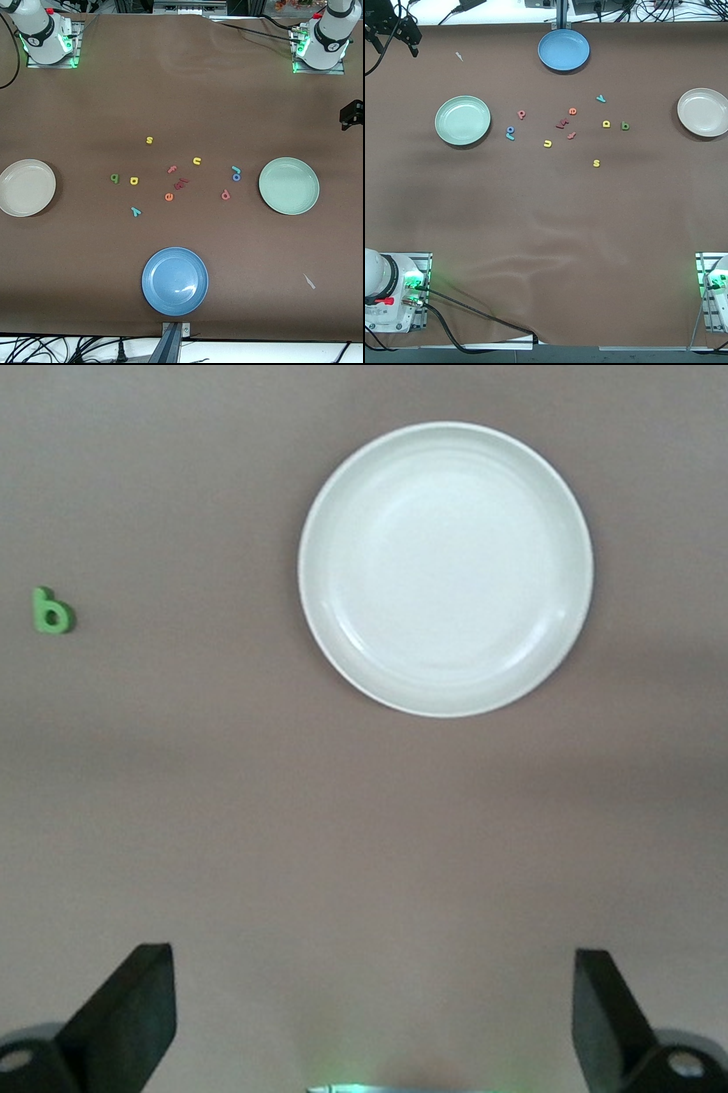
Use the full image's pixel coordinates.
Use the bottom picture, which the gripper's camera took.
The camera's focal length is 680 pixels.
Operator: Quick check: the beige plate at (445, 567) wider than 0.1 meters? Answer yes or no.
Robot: Yes.
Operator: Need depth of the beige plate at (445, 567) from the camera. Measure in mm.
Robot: 475
